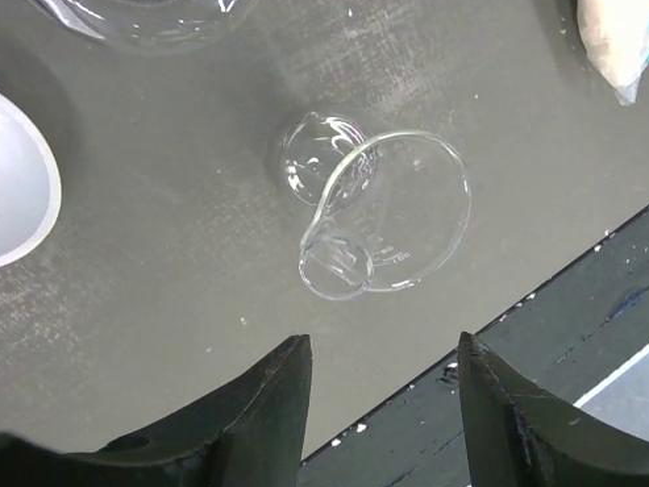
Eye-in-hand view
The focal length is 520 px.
> From the tips of the fingers, how far forward along the approach axis is the white dish at [5, 174]?
5.1 centimeters
> need to line the fingers up with the white dish at [5, 174], which way, left or right?
left
